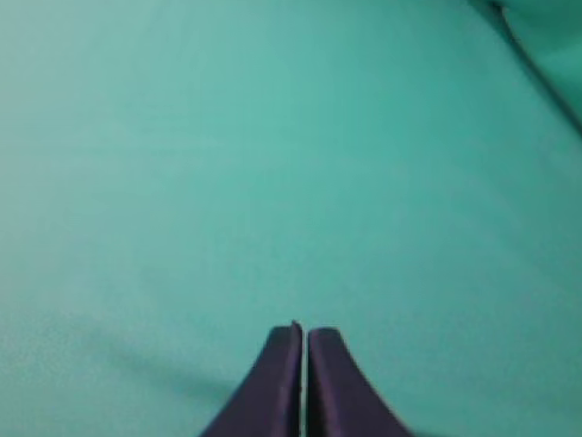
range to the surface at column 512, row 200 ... 34cm
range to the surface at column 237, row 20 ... 52cm
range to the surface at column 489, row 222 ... 33cm
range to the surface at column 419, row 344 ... 27cm
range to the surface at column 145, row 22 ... 52cm
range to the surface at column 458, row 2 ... 55cm
